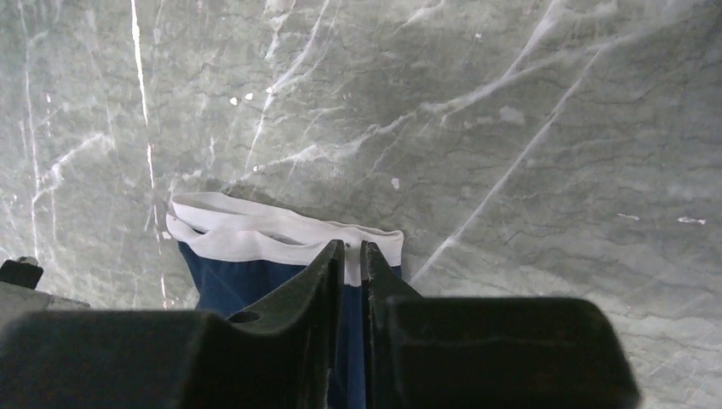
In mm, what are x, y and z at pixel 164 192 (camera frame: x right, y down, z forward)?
(-130, -7, 236)

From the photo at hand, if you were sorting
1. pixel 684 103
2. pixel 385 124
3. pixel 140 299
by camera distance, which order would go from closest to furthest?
pixel 684 103, pixel 385 124, pixel 140 299

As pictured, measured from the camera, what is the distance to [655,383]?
143 millimetres

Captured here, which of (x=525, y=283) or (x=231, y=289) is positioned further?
(x=231, y=289)

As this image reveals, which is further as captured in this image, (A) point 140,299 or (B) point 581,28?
(A) point 140,299

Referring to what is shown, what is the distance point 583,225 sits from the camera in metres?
0.135

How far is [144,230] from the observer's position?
262 mm

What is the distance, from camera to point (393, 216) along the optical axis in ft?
0.553

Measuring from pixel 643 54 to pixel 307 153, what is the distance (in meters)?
0.132

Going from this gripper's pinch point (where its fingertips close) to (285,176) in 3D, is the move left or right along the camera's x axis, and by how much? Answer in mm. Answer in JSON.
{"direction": "left", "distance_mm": 36}

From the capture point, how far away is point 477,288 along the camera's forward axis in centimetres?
16.3

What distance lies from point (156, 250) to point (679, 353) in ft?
0.979

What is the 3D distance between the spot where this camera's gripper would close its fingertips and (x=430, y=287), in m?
0.047

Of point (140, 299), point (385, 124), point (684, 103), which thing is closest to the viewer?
point (684, 103)

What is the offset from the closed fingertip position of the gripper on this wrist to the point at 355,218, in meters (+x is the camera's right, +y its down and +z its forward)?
(0.000, -0.011, 0.029)

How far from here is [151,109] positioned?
215 mm

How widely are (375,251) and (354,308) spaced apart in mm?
66

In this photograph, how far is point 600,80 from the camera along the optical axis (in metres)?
0.118

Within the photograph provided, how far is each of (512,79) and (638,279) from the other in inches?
3.36

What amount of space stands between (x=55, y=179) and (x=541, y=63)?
1.161 feet

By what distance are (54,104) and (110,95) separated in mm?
68

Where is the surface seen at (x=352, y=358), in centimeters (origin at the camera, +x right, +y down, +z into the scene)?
(-0.8, 8.0, 19.0)

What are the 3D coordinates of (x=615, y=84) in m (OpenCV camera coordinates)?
(0.079, -0.037, 0.116)

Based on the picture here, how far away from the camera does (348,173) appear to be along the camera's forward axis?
17.1cm

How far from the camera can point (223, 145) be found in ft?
0.655

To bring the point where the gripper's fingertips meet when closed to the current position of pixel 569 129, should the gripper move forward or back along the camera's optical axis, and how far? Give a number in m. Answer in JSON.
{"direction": "back", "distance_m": 0.023}

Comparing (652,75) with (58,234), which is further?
(58,234)
